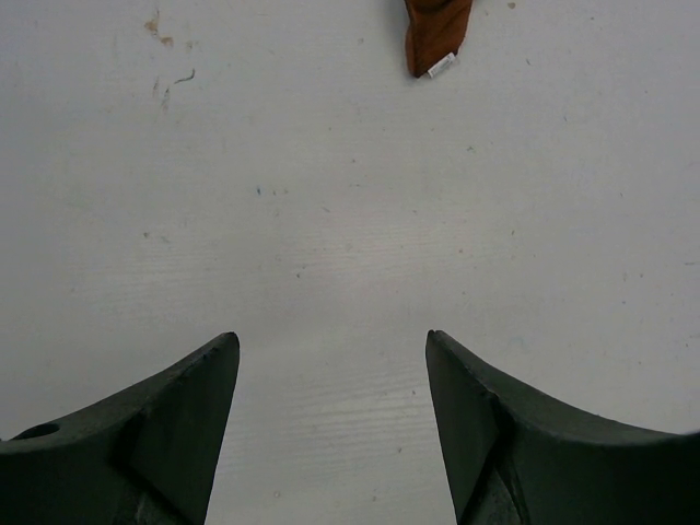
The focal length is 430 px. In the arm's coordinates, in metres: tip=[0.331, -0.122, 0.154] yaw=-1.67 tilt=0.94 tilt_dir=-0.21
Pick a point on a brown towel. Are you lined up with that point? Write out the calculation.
Brown towel: pixel (439, 21)
Going straight down, the gripper lands at: (310, 320)
Error right in the picture ≈ 0.091 m
Error up in the picture ≈ 0.217 m
Picture right, in the arm's axes = (cos(yaw), sin(yaw)) = (cos(-1.67), sin(-1.67)) = (-0.099, -0.995)
Picture up, in the arm's axes = (-sin(yaw), cos(yaw)) = (0.995, -0.099)
Move = error right * picture right + error up * picture up = 0.091 * (-0.099, -0.995) + 0.217 * (0.995, -0.099) = (0.207, -0.112) m
New position = tip + move = (0.331, -0.122) + (0.207, -0.112) = (0.538, -0.234) m
Distance to move = sqrt(0.207^2 + (-0.112)^2) = 0.235 m
Lined up (within 0.02 m)? 0.235 >= 0.02, so no
